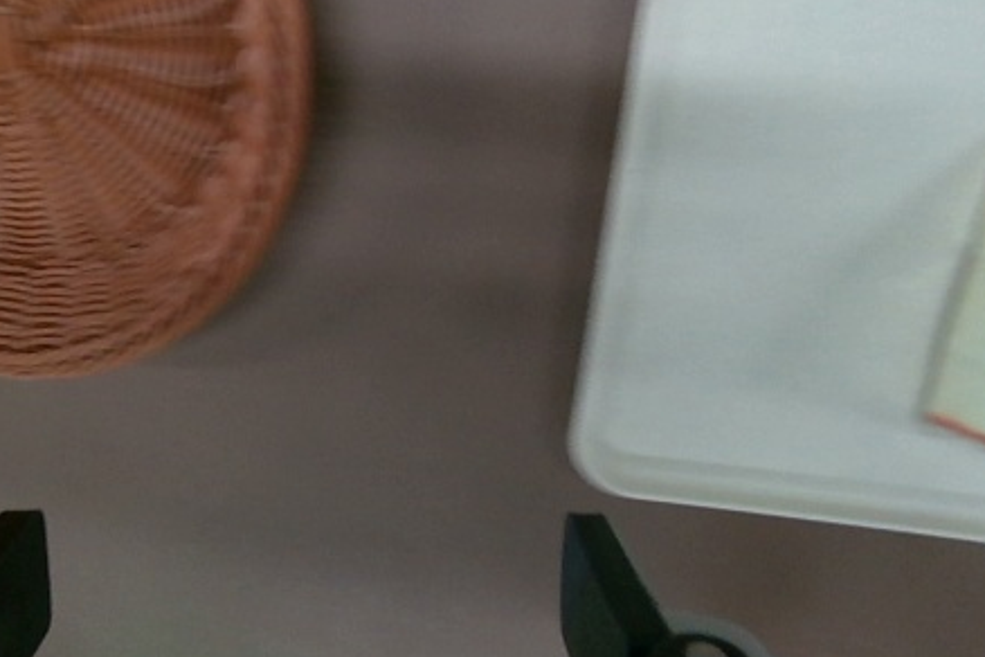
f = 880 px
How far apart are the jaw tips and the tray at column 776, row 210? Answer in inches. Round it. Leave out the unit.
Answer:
11
